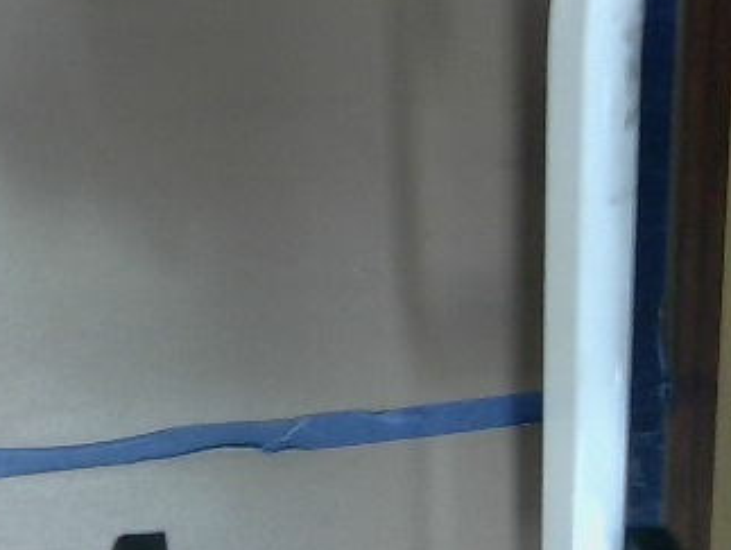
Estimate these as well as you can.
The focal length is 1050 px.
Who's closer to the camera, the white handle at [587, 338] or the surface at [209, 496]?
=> white handle at [587, 338]
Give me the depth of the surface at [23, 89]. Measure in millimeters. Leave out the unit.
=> 256
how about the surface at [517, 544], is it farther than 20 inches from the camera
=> No.
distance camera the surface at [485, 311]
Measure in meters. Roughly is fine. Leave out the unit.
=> 0.30
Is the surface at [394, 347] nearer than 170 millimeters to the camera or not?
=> No.
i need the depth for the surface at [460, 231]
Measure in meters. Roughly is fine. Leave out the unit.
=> 0.30
